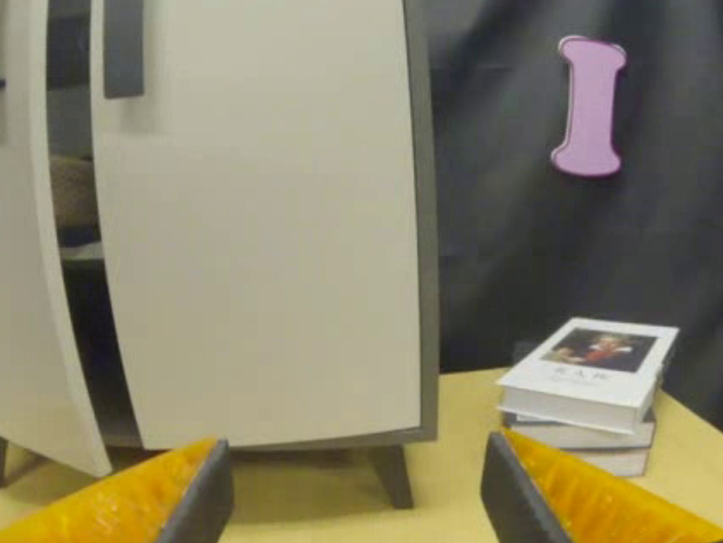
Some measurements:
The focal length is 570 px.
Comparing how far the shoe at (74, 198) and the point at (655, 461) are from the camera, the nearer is the shoe at (74, 198).
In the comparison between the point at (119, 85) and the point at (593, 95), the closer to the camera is the point at (119, 85).
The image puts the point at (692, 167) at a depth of 91.9 cm.
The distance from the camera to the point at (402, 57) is 41.2 cm.
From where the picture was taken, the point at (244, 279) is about 42.2 cm away.
